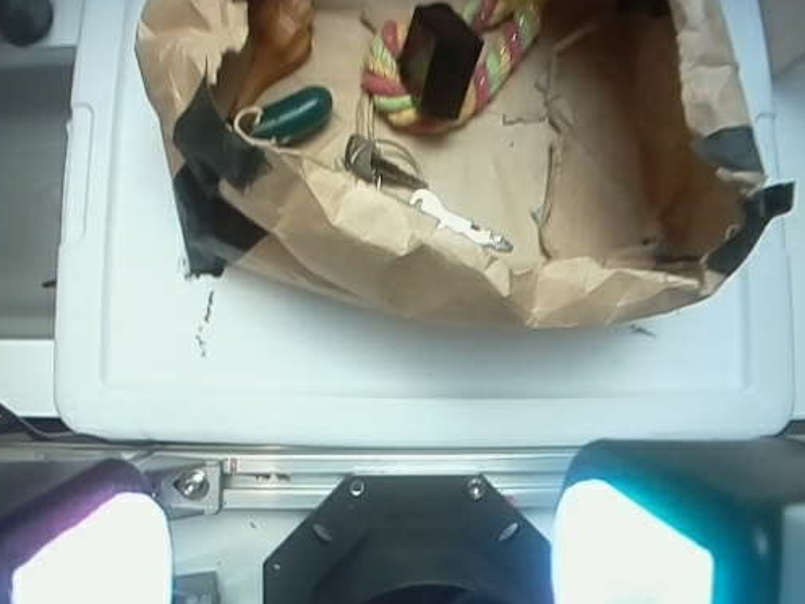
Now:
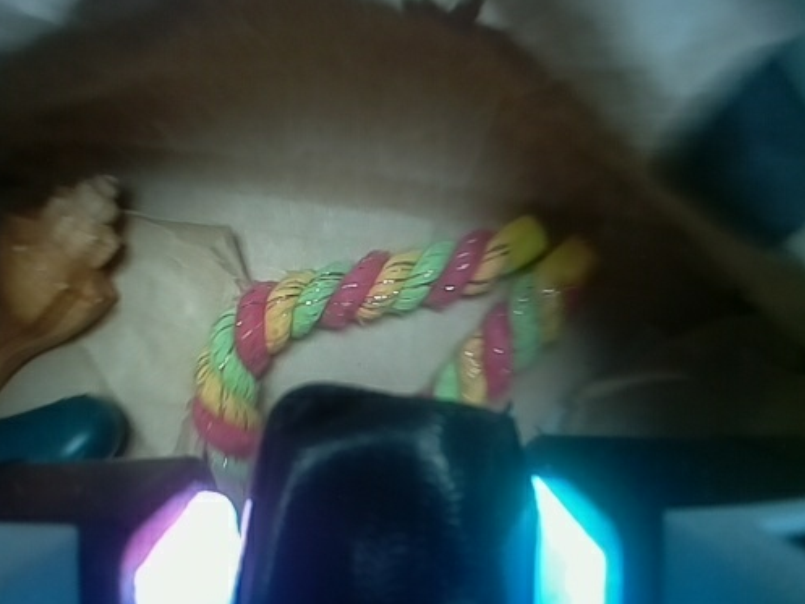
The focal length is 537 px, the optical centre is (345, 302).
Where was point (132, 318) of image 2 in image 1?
[320, 57]
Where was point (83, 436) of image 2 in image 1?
[316, 100]
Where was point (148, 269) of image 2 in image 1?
[325, 33]
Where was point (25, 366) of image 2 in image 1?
[267, 89]
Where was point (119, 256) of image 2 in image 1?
[311, 27]
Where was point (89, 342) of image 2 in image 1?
[300, 72]
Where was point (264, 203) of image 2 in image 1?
out of view
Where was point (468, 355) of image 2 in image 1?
[494, 45]
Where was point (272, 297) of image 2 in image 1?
[398, 24]
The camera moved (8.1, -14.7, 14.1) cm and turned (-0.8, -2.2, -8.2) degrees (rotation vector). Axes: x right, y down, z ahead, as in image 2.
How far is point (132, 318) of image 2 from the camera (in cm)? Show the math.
Match in image 1: (320, 57)
Lens distortion: small
With the camera's turn undone = (320, 57) rotated by (0.8, 2.2, 8.2) degrees = (376, 48)
Parallax in y = 48 - 318 = -270 px
Pixels from centre = 48 - 302 = -254 px
Depth = (focal length * move down - pixels from centre * move ahead) / parallax = (537 * (-14.7) - (-254) * 14.1) / (-270) = (-7893.9 - (-3581.4)) / (-270) = -4312.5 / (-270) = 16.0 cm
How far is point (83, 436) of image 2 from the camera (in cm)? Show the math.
Match in image 1: (316, 100)
Lens distortion: small
With the camera's turn undone = (316, 100) rotated by (0.8, 2.2, 8.2) degrees = (366, 91)
Parallax in y = 91 - 436 = -345 px
Pixels from centre = 91 - 302 = -211 px
Depth = (focal length * move down - pixels from centre * move ahead) / parallax = (537 * (-14.7) - (-211) * 14.1) / (-345) = (-7893.9 - (-2975.1)) / (-345) = -4918.8 / (-345) = 14.3 cm
